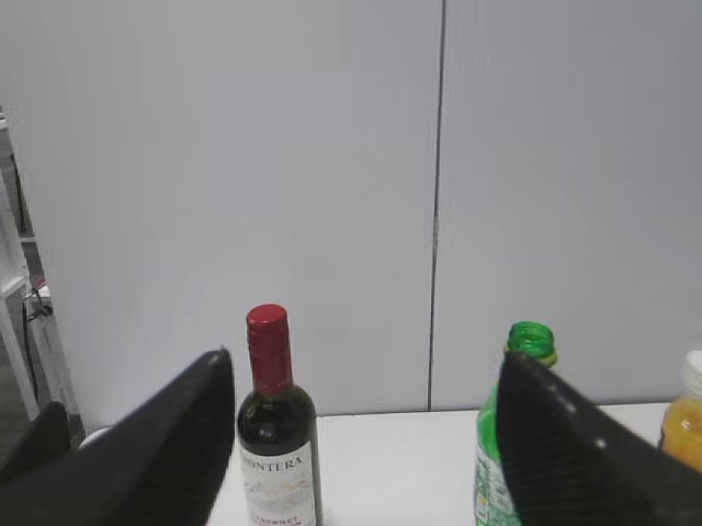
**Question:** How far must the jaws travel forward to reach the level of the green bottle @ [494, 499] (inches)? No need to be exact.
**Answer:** 7

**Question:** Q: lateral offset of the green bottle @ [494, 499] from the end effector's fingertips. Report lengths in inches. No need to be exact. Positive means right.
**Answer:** 4

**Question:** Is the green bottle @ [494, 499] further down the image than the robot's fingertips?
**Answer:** yes

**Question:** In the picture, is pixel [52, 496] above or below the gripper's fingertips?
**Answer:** below

